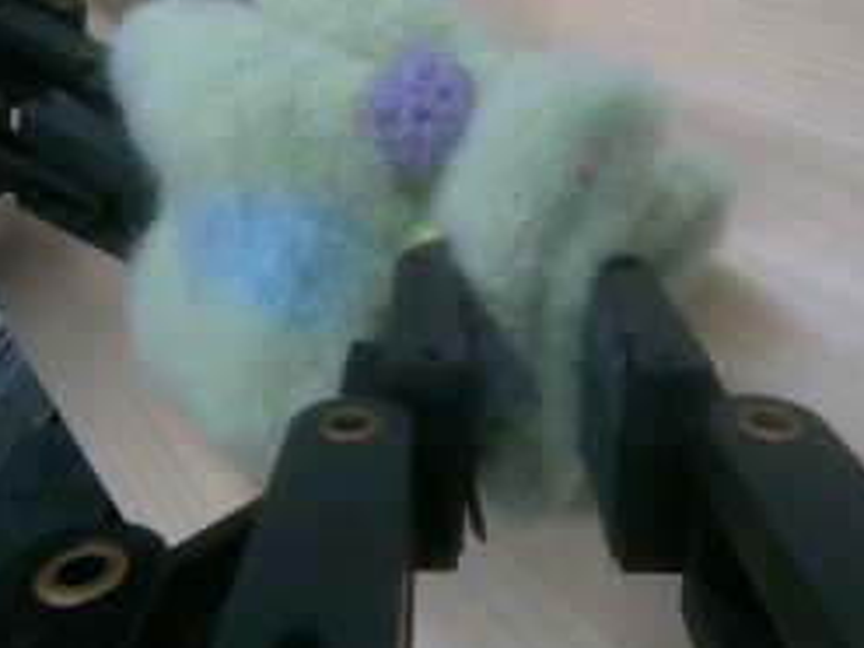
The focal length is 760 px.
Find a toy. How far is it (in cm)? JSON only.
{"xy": [281, 124], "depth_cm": 9.6}
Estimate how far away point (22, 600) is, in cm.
5.2
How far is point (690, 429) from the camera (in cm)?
7.2
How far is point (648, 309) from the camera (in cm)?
8.0
